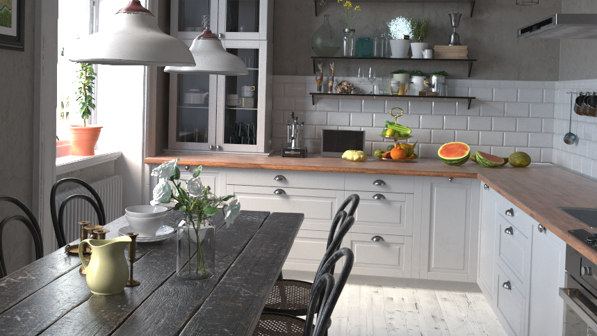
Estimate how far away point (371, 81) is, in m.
4.97
